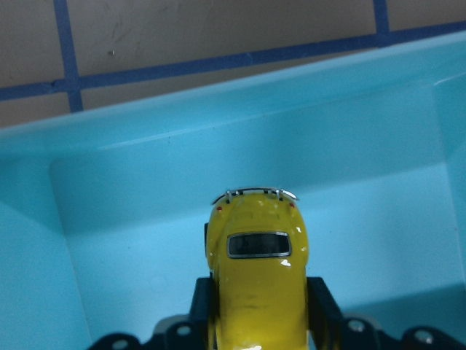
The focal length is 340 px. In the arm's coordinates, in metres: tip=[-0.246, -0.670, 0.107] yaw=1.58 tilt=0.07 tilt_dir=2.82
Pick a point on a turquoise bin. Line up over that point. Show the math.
Turquoise bin: pixel (109, 189)
Going straight down, the gripper lands at: (260, 299)
Offset right in the picture ≈ -0.106 m
Offset up in the picture ≈ 0.047 m
Picture right, in the arm's axes = (cos(yaw), sin(yaw)) = (cos(1.58), sin(1.58)) = (-0.009, 1.000)
Picture up, in the arm's axes = (-sin(yaw), cos(yaw)) = (-1.000, -0.009)
Move = offset right × picture right + offset up × picture up = -0.106 × (-0.009, 1.000) + 0.047 × (-1.000, -0.009) = (-0.046, -0.106) m
New position = tip + move = (-0.246, -0.670) + (-0.046, -0.106) = (-0.292, -0.776) m
Length of the move = √((-0.046)² + (-0.106)²) = 0.116 m
Already lined up (within 0.02 m)? 0.116 ≥ 0.02, so no
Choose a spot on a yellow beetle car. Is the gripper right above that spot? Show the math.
Yellow beetle car: pixel (256, 235)
Going straight down, the gripper lands at: (260, 299)
Offset right in the picture ≈ -0.003 m
Offset up in the picture ≈ 0.033 m
Picture right, in the arm's axes = (cos(yaw), sin(yaw)) = (cos(1.58), sin(1.58)) = (-0.009, 1.000)
Picture up, in the arm's axes = (-sin(yaw), cos(yaw)) = (-1.000, -0.009)
Move = offset right × picture right + offset up × picture up = -0.003 × (-0.009, 1.000) + 0.033 × (-1.000, -0.009) = (-0.033, -0.003) m
New position = tip + move = (-0.246, -0.670) + (-0.033, -0.003) = (-0.279, -0.673) m
Length of the move = √((-0.033)² + (-0.003)²) = 0.033 m
Lined up (within 0.02 m)? 0.033 ≥ 0.02, so no
